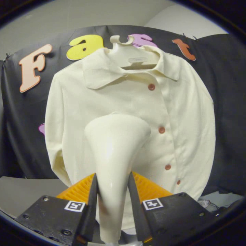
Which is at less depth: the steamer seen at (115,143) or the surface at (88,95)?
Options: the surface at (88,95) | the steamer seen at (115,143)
the steamer seen at (115,143)
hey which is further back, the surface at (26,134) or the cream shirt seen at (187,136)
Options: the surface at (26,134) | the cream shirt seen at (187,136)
the surface at (26,134)
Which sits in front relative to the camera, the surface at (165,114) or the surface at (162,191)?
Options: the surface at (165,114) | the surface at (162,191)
the surface at (162,191)
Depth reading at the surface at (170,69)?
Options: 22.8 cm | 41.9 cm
22.8 cm
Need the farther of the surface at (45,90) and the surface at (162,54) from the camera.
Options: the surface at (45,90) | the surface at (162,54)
the surface at (45,90)
